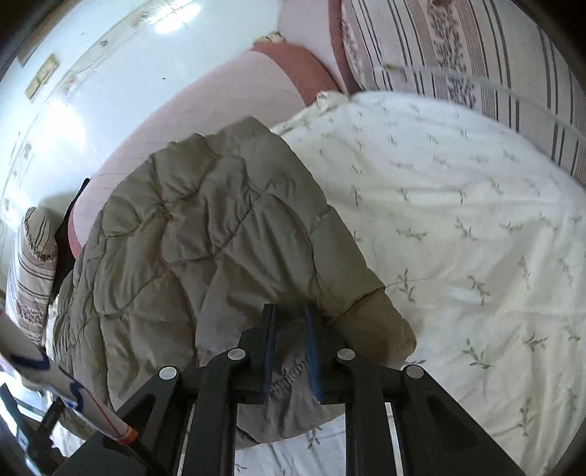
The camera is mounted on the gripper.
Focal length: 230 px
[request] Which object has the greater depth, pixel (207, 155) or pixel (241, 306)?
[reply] pixel (207, 155)
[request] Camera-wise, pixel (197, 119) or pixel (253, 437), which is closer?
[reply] pixel (253, 437)
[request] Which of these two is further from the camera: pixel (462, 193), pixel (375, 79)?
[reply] pixel (375, 79)
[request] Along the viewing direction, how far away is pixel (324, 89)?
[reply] 0.381 m
